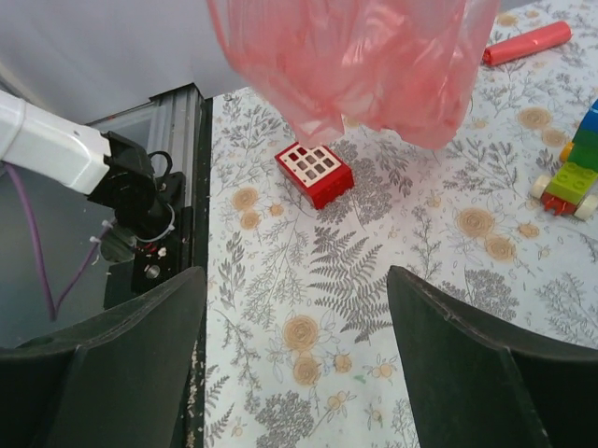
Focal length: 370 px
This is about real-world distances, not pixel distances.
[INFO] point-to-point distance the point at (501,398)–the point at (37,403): 0.078m
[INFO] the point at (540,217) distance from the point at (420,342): 0.382m
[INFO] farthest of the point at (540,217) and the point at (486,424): the point at (540,217)
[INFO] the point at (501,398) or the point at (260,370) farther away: the point at (260,370)
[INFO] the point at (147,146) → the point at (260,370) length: 0.462m
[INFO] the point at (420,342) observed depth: 0.111m
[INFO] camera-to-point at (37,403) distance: 0.057m
